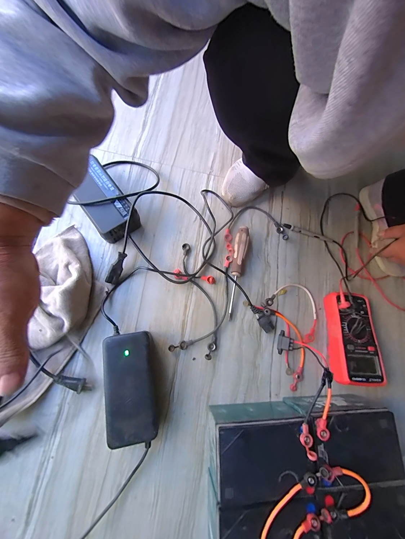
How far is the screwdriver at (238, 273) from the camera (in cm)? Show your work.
Opposite edges: (247, 227), (228, 319)
Physical size parallel to the image plane ≈ 20.3 cm
Apparent size = √((247 − 228)² + (319 − 227)²) = 94 px
Focal length ≈ 220 px
Distance = focal length × physical size ÷ apparent size = 220 × 20.3 ÷ 94 = 47.5 cm
